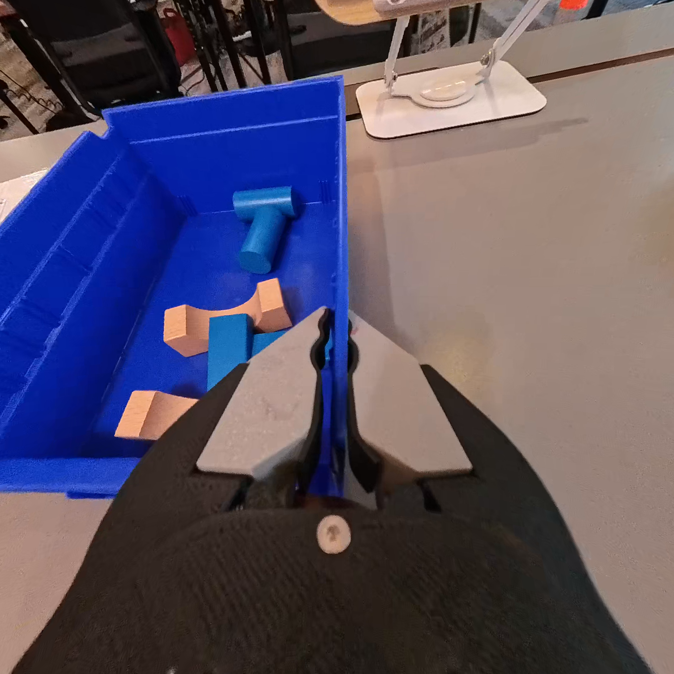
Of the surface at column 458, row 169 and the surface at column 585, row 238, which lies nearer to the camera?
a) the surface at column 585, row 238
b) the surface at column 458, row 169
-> a) the surface at column 585, row 238
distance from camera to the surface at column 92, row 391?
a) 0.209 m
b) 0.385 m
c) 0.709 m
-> a) 0.209 m
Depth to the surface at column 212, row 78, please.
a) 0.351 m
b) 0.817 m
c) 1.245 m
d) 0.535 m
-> c) 1.245 m
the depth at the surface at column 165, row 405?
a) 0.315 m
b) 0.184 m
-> b) 0.184 m
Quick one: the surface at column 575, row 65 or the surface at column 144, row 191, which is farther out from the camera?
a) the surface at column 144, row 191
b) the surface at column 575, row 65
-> b) the surface at column 575, row 65
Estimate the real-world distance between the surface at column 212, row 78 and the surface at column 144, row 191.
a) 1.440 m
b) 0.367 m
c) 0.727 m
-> a) 1.440 m
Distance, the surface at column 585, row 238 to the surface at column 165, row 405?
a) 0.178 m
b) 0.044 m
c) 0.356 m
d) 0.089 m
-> c) 0.356 m
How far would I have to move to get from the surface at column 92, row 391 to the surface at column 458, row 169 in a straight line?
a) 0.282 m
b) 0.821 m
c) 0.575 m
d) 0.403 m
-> d) 0.403 m
